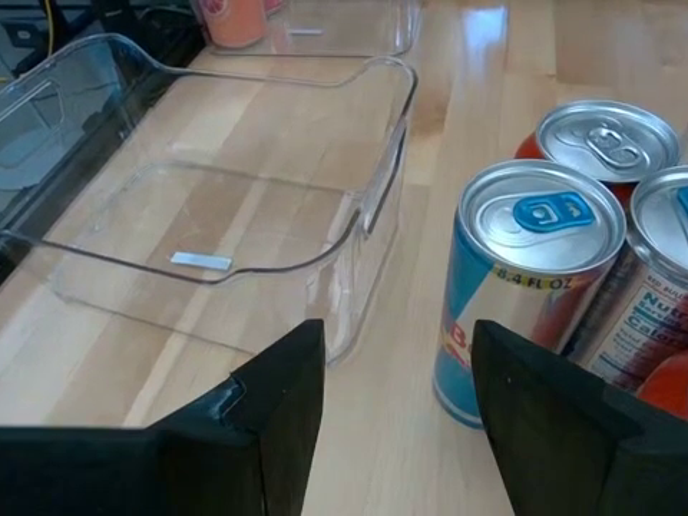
### From this vantage point, how far off is the blue-tabbed can seen at (532, 280)?
a. 0.263 m
b. 0.037 m
c. 0.137 m
d. 0.071 m
c

### depth of the surface at (244, 376)
a. 0.225 m
b. 0.076 m
c. 0.131 m
d. 0.044 m
b

### What's the z-distance of the surface at (264, 397) from the camera?
a. 0.038 m
b. 0.021 m
c. 0.069 m
d. 0.123 m
c

### How far are the blue-tabbed can seen at (532, 280) and the surface at (349, 144) from each other?
a. 2.736 m
b. 0.279 m
c. 0.597 m
d. 1.278 m
b

### Work out how far the surface at (287, 46) is from the camera's viewpoint.
a. 0.507 m
b. 0.974 m
c. 0.137 m
d. 0.264 m
a

### Give me the range from the camera to the surface at (20, 230).
a. 0.335 m
b. 0.230 m
a

